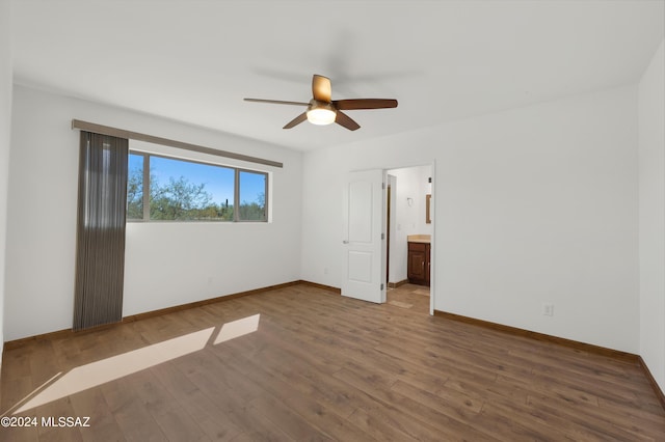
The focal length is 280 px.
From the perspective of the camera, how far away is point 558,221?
3.03m

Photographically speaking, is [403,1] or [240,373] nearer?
[403,1]

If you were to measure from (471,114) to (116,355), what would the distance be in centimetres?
476

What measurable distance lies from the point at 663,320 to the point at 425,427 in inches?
77.6

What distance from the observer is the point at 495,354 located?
9.11ft

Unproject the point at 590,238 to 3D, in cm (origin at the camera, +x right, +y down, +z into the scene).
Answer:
(268, 18, 287)

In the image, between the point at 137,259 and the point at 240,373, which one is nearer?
the point at 240,373

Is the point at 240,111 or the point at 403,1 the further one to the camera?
the point at 240,111

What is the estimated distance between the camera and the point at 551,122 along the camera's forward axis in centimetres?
308

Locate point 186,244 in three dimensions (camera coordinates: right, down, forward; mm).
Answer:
(-2146, 344, 4070)

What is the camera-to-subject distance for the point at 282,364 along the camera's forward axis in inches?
100

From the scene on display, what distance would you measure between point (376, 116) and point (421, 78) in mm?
1003

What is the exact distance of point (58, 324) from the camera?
3070mm

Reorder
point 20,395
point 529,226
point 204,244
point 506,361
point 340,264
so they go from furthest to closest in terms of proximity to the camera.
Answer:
1. point 340,264
2. point 204,244
3. point 529,226
4. point 506,361
5. point 20,395

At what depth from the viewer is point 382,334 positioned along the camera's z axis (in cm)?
326

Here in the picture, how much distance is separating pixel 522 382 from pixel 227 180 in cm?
462

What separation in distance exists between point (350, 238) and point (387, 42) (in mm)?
3237

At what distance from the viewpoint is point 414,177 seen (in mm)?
6293

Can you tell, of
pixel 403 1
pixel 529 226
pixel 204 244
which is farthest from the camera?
pixel 204 244

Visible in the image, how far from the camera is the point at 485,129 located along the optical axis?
3.51 meters

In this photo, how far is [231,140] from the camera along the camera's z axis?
14.9 ft

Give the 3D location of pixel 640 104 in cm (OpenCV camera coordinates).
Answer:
(291, -110, 261)

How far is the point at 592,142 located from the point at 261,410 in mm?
3956
